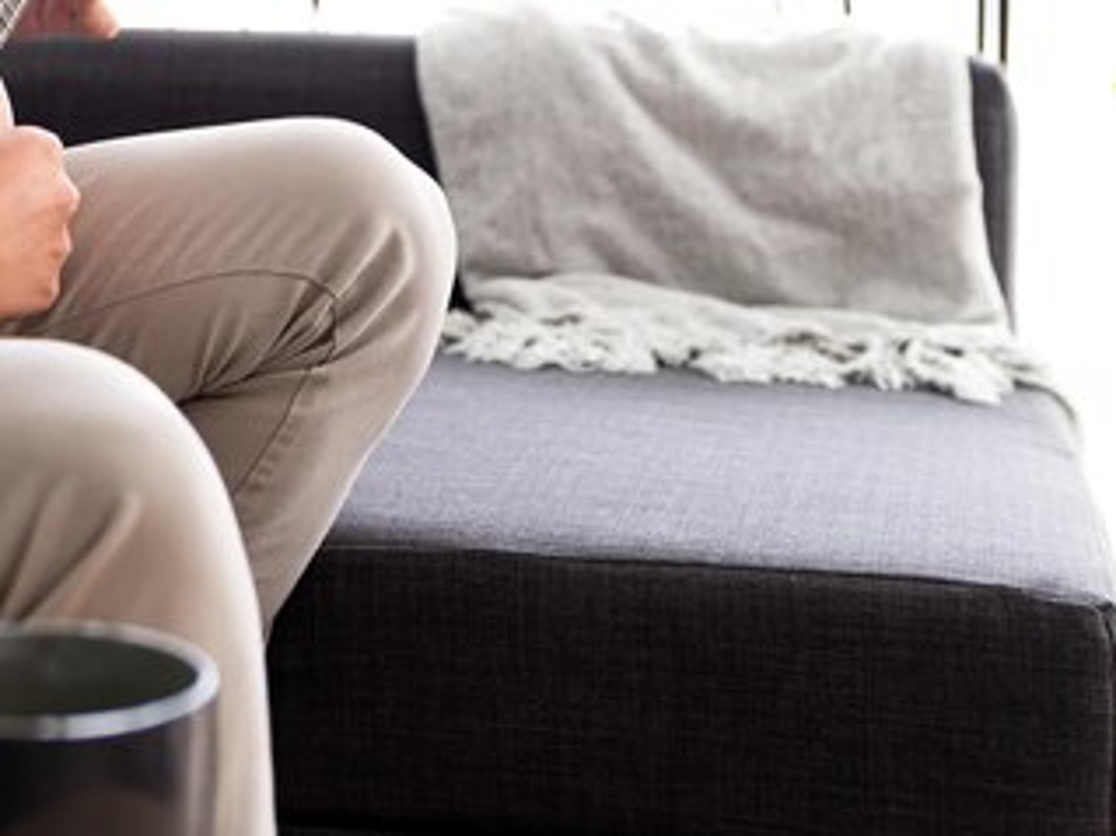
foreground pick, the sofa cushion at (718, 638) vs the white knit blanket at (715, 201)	the sofa cushion
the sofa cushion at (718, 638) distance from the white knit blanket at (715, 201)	100.9 centimetres
